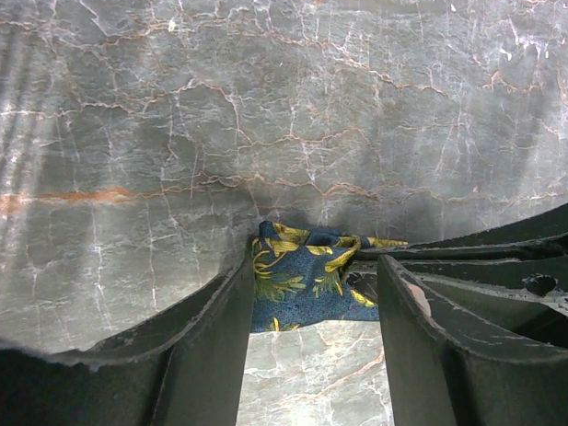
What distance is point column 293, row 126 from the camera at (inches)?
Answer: Looks like 7 in.
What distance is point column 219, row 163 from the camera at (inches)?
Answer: Looks like 6 in.
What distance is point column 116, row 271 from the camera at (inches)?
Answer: Looks like 6 in.
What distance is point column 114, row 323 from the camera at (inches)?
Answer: Looks like 6 in.
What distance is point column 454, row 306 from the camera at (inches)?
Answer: Looks like 4 in.
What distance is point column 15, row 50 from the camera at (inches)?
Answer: Looks like 5 in.
